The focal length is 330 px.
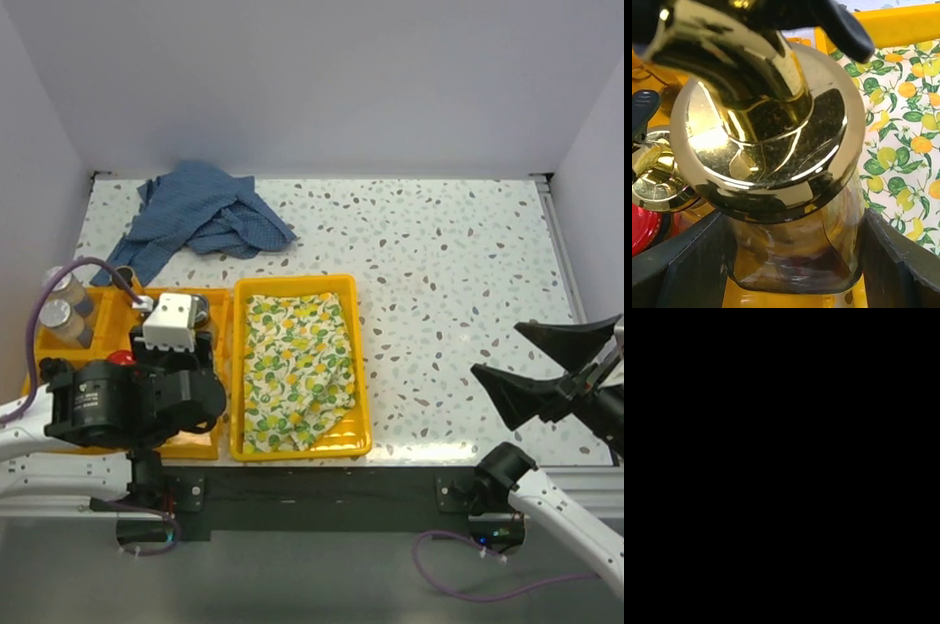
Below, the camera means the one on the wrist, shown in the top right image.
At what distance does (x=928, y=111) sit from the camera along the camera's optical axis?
1.244 ft

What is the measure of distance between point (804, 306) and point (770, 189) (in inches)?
12.17

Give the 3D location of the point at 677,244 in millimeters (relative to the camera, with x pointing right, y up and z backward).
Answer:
(-33, -27, -102)

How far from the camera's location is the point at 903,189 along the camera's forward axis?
0.354 m

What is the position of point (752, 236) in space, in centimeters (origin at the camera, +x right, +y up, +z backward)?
(-1.2, -2.9, -11.4)

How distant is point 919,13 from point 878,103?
11.9cm

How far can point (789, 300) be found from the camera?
35.6cm

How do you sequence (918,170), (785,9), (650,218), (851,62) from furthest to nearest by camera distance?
(851,62) > (918,170) > (650,218) > (785,9)

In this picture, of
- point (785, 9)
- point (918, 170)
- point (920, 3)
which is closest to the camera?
point (785, 9)

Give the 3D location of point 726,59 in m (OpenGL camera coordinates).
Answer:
(-0.011, 0.018, -0.064)

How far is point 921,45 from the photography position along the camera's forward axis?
16.59 inches

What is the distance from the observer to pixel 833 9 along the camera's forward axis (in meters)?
0.064

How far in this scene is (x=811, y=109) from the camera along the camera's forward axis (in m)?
0.087

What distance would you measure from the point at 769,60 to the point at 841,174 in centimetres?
3.5

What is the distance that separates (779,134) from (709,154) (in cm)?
1.9

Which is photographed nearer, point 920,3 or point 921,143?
point 921,143

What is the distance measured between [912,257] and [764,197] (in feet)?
0.143

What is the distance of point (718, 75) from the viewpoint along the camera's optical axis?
0.221 ft

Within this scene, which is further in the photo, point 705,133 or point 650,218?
point 650,218

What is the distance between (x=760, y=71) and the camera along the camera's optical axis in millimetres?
69

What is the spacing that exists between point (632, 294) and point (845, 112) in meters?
0.064

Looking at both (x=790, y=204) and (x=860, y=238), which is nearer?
(x=790, y=204)

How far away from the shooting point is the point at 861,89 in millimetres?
405
